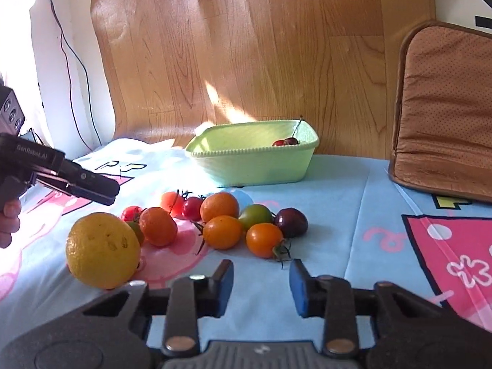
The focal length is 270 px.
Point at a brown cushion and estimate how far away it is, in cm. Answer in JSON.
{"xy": [476, 128], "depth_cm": 32.5}
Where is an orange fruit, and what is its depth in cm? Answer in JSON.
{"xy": [158, 226], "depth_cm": 23.5}
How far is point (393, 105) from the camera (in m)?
0.392
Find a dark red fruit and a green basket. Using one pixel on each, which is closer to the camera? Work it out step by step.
Dark red fruit: pixel (291, 222), depth ≈ 23.4 cm
Green basket: pixel (235, 154), depth ≈ 31.6 cm
Compare the depths: 23.4 < 31.6
Answer: dark red fruit
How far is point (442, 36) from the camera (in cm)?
28.2
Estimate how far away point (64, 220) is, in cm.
31.5
